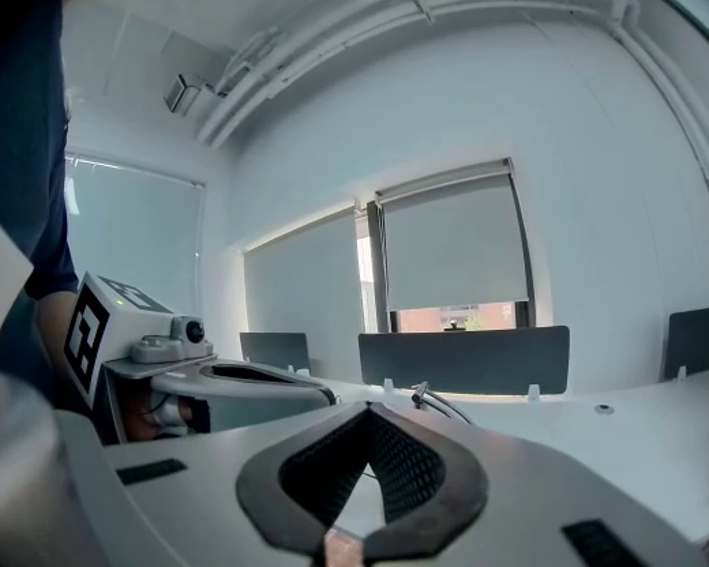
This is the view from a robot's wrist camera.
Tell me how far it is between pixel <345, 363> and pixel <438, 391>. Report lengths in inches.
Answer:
24.9 inches
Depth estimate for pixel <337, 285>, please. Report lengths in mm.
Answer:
1246 millimetres
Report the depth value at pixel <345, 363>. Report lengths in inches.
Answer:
46.6 inches
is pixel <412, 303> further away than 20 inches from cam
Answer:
Yes
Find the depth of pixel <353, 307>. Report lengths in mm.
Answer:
1174 millimetres
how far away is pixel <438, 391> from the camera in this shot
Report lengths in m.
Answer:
0.680 metres
